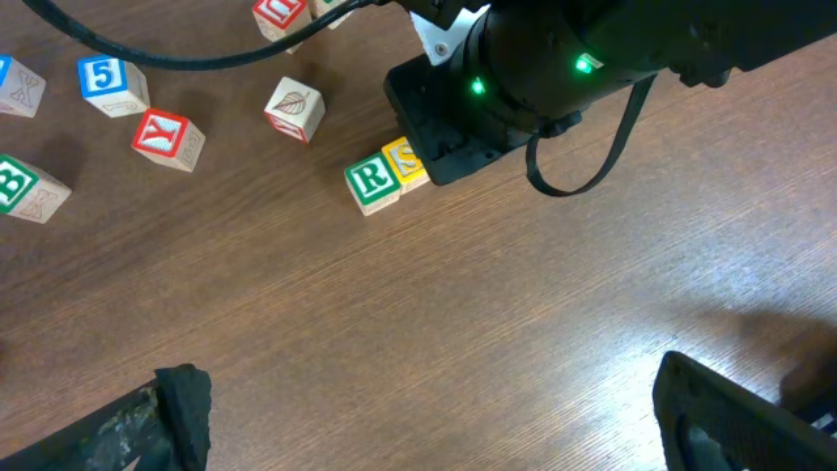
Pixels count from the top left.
Query: Suppose the picture is reflected across a vertical line. Would the blue-lettered cube at (111, 79) then sit to the left or right of the green-lettered cube at (370, 175)?
Result: Right
Query: Imagine a barrier running down the right edge of the frame. Which would be nearer to it sideways, the blue-lettered cube at (111, 79) or the green-lettered cube at (370, 175)?
Result: The green-lettered cube
Query: Going from the bottom of the image toward the top, which do you get to later: the blue-lettered cube at (111, 79) or the green-lettered cube at (370, 175)?
Result: The blue-lettered cube
